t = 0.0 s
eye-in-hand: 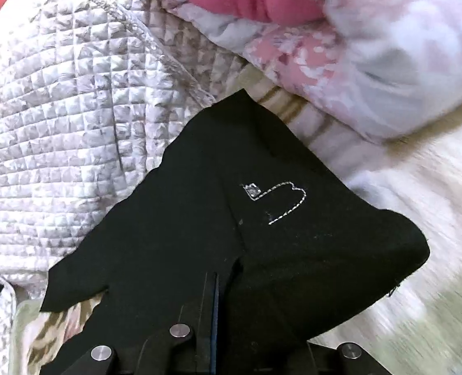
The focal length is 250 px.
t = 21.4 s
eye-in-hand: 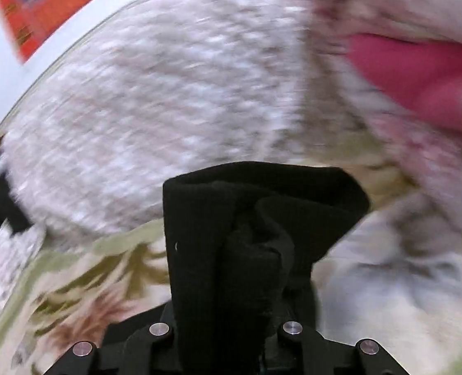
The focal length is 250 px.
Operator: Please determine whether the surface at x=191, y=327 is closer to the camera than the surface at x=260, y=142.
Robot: yep
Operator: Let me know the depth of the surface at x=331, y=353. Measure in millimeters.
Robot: 63 mm
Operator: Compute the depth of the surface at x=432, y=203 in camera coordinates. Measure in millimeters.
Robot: 228 mm
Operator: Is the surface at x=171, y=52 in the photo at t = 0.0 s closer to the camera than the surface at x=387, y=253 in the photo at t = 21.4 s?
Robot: nope
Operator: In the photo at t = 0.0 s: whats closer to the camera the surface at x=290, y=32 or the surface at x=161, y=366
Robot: the surface at x=161, y=366
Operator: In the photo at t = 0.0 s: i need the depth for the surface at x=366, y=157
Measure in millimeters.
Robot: 173 mm
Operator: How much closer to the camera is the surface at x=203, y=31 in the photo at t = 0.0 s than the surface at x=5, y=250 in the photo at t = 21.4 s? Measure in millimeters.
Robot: 94 mm
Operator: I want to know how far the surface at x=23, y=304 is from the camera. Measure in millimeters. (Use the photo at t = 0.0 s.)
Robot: 485 mm
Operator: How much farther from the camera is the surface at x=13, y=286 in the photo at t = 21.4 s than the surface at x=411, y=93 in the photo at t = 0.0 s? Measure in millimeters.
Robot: 321 mm
